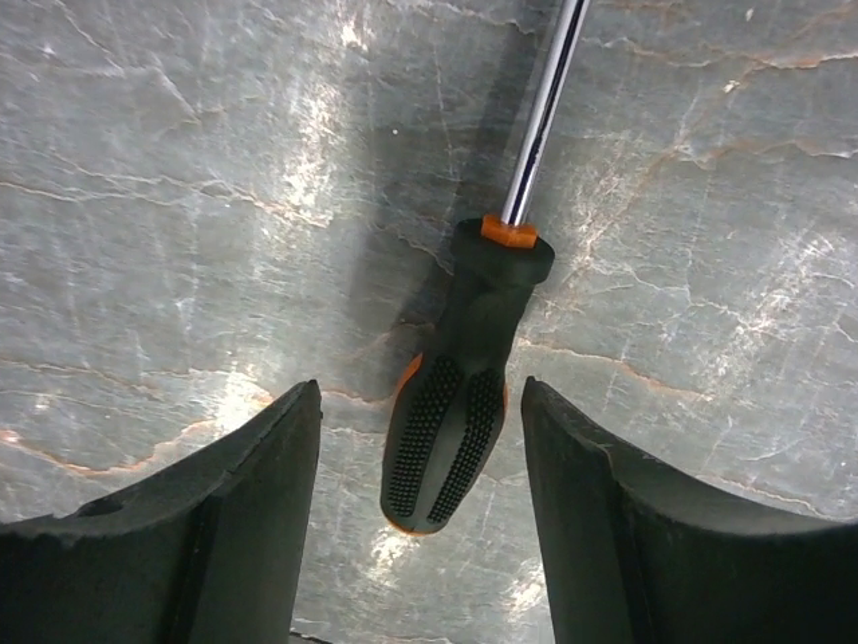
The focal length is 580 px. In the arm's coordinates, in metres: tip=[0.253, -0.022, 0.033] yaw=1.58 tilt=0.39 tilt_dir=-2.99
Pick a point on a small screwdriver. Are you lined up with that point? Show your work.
Small screwdriver: at (449, 409)
Spot straight below the gripper: (421, 396)
Gap right in the picture ≈ 0.007 m
Gap up in the picture ≈ -0.001 m
Picture right, in the arm's axes = (cos(yaw), sin(yaw)) = (cos(1.58), sin(1.58)) = (-0.009, 1.000)
Picture up, in the arm's axes = (-sin(yaw), cos(yaw)) = (-1.000, -0.009)
Move = gap right × picture right + gap up × picture up = 0.007 × (-0.009, 1.000) + (-0.001) × (-1.000, -0.009) = (0.001, 0.007) m
New position = tip + move = (0.253, -0.022) + (0.001, 0.007) = (0.254, -0.015) m
Length of the move = √(0.001² + 0.007²) = 0.007 m
Lined up (within 0.02 m)? 0.007 < 0.02, so yes
